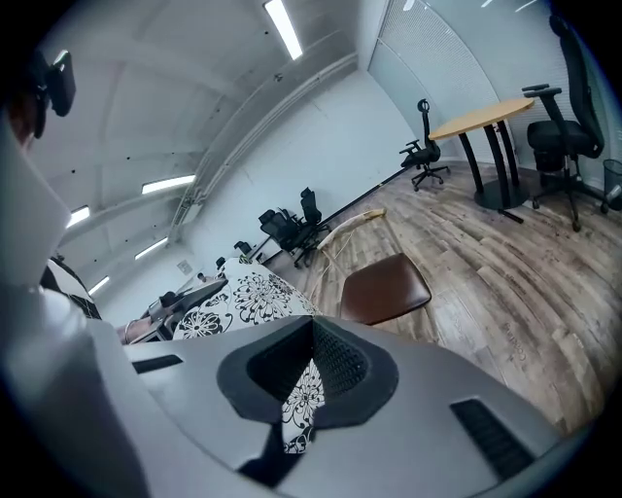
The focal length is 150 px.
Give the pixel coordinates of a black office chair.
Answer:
[569, 127]

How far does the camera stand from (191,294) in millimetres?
206

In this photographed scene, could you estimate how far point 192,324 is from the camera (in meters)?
0.169

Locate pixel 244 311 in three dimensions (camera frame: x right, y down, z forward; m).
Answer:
(-0.116, 0.113, 0.221)

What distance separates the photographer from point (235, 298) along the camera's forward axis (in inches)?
9.19

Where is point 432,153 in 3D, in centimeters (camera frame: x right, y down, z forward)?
(157.5, -120.6, 143.0)

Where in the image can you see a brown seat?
(384, 287)

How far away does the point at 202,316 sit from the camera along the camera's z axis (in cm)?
18.4

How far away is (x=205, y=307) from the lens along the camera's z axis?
0.645 feet

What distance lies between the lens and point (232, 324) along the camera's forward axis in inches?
7.81

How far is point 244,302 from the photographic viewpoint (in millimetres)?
235

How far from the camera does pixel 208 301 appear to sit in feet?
0.686

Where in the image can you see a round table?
[486, 117]
